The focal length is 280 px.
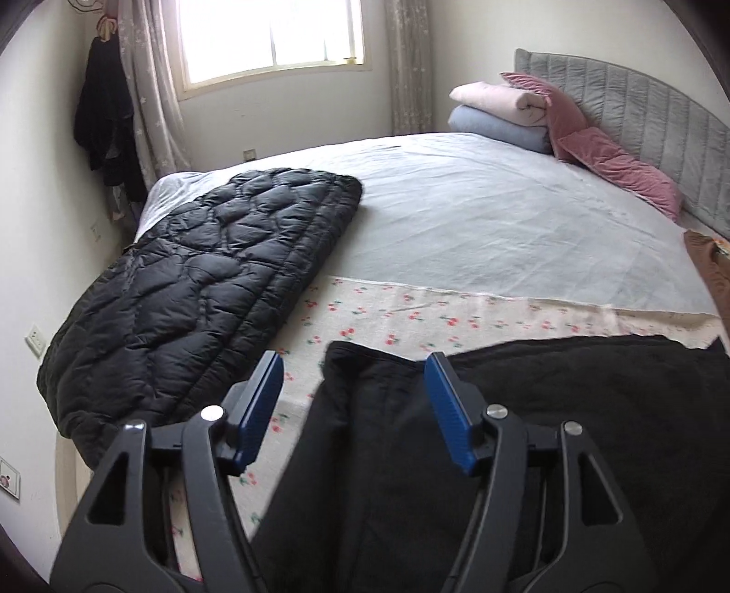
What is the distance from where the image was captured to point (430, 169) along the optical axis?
75.2 centimetres

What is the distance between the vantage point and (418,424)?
0.18 m

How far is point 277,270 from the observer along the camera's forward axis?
31.4cm

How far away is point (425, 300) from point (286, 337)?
6.46 inches

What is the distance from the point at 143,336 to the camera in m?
0.19

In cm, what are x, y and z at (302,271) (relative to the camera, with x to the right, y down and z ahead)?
(-7.7, -3.1, 34.2)

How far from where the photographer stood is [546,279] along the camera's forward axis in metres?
0.35

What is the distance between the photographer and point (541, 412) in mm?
180

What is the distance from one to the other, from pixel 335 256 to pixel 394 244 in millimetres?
94

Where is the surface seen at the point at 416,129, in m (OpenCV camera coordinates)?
(0.438, -1.371, 2.002)

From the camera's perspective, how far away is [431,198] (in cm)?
56.9

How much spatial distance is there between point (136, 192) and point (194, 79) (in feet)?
2.85

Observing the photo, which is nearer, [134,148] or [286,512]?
[286,512]

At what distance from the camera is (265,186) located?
1.530 feet

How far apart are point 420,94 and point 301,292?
7.502ft

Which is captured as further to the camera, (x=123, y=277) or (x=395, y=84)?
(x=395, y=84)

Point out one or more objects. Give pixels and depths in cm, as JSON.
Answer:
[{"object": "folded black quilted jacket", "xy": [204, 283], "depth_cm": 26.1}, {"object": "large black garment", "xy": [563, 384], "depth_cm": 19.1}]

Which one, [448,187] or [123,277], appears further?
[448,187]
